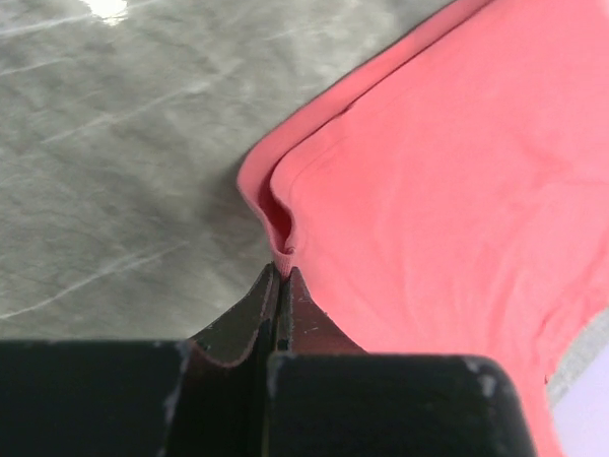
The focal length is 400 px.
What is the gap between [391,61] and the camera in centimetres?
22.6

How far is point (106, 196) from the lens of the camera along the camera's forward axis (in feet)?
0.57

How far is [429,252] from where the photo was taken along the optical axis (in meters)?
0.31

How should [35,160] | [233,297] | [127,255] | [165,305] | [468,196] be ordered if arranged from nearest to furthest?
1. [35,160]
2. [127,255]
3. [165,305]
4. [233,297]
5. [468,196]

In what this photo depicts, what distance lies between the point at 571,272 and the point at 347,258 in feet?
1.08

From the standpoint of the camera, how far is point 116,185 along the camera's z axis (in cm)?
17.4

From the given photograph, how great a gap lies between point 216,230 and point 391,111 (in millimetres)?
126

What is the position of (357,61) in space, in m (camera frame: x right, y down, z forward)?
(0.029, -0.091, 0.215)

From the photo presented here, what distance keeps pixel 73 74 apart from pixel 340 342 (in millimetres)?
143

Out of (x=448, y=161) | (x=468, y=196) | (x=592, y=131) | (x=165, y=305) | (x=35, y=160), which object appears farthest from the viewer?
(x=592, y=131)

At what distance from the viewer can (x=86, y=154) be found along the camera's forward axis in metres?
0.16

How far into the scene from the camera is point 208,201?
0.662 feet

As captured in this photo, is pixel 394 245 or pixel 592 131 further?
pixel 592 131

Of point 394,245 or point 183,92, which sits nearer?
point 183,92

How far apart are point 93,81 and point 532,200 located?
34.5cm

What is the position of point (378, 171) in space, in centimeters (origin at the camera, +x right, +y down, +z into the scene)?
(4.6, -3.6, 25.0)

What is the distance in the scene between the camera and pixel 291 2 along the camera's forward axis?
0.18m

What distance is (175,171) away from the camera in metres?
0.19

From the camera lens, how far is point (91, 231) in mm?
177

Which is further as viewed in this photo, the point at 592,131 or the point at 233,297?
the point at 592,131

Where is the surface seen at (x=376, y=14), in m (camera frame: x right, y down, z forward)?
(0.038, -0.113, 0.209)

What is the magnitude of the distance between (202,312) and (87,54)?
0.14 meters

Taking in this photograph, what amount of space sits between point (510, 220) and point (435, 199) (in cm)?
10.3
